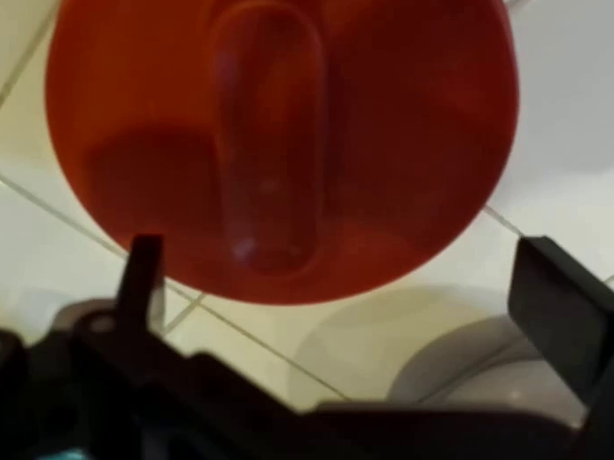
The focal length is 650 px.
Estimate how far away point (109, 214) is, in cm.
18.1
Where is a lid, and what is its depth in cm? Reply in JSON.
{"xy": [281, 65], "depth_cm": 14.1}
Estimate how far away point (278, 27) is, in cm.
13.7
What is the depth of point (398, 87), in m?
0.151
